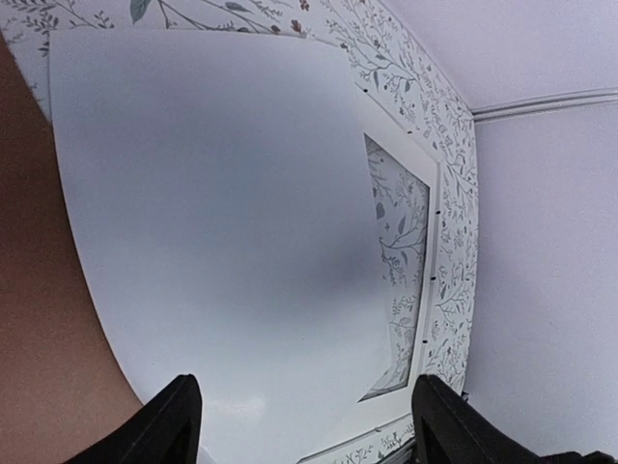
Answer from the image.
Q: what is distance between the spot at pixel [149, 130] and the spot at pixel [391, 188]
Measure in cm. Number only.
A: 30.4
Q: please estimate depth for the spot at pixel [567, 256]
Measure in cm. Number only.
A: 58.4
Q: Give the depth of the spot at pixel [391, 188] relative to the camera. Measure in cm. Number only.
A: 41.3
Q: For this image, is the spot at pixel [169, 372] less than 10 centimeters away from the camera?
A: No.
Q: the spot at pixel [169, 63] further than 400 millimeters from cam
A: No.
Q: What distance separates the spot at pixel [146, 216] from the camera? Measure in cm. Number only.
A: 19.8
